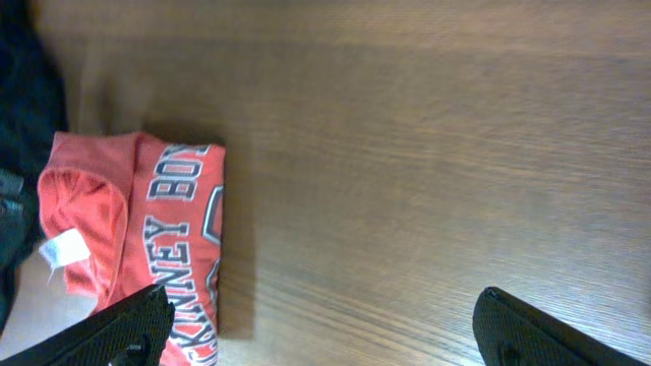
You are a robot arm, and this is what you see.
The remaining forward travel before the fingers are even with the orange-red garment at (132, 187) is 0.227 m.
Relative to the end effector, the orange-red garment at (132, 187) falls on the left.
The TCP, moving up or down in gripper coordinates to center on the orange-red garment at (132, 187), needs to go 0.072 m down.
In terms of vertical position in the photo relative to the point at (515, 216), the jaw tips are further down.
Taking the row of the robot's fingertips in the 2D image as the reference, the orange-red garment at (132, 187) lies above it.
